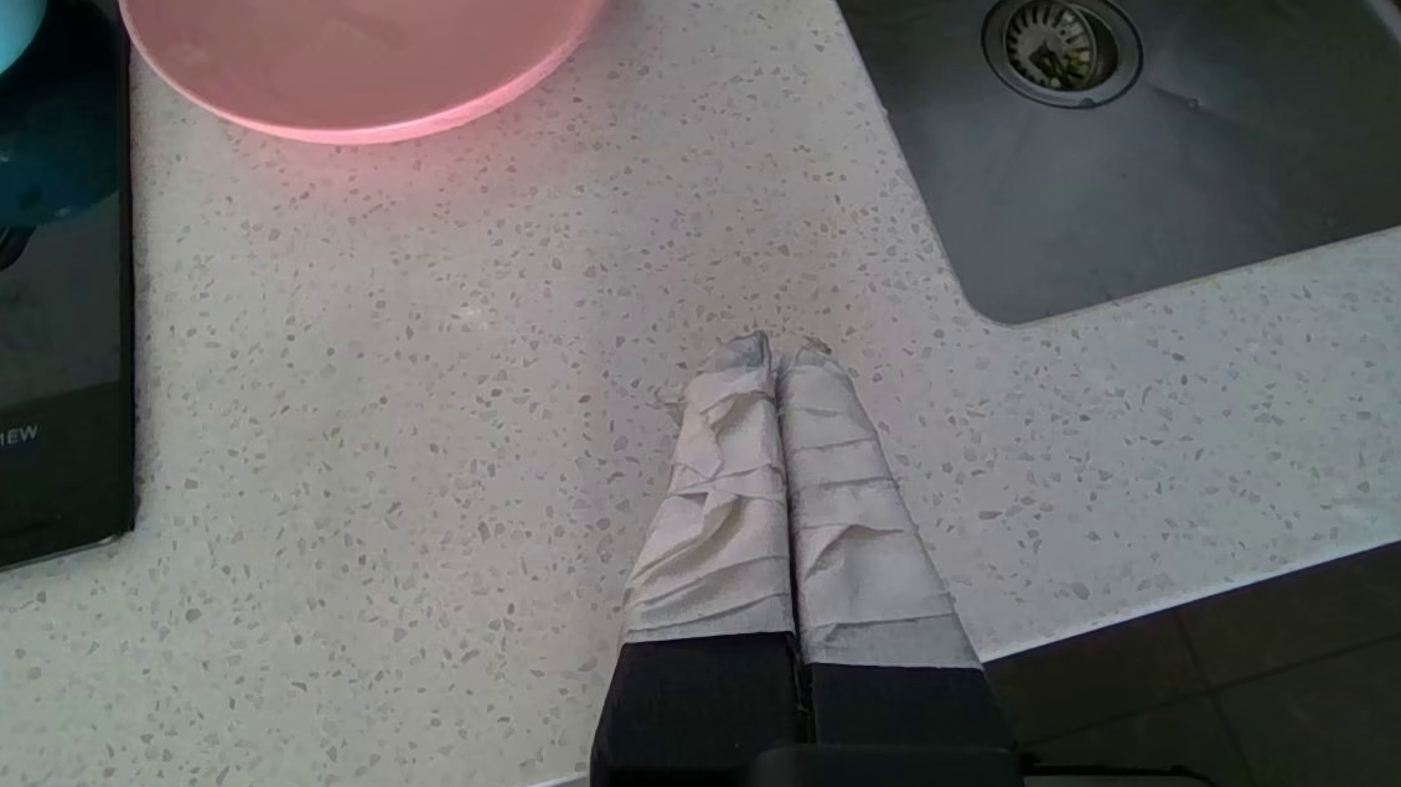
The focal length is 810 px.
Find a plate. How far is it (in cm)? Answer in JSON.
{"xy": [370, 32], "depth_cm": 34.7}
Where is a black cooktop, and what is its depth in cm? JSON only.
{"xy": [3, 381], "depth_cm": 26.6}
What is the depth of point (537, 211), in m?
0.30
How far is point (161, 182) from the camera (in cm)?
30.1
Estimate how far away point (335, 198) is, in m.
0.30
